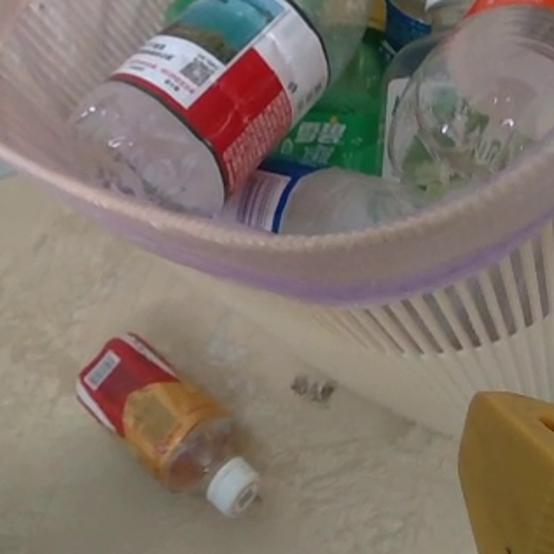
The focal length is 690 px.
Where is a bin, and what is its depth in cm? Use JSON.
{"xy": [48, 135], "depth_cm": 28.5}
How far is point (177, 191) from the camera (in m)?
0.23
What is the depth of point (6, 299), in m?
0.61
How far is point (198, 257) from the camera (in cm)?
18.6
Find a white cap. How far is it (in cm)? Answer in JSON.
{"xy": [235, 483], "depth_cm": 39.5}
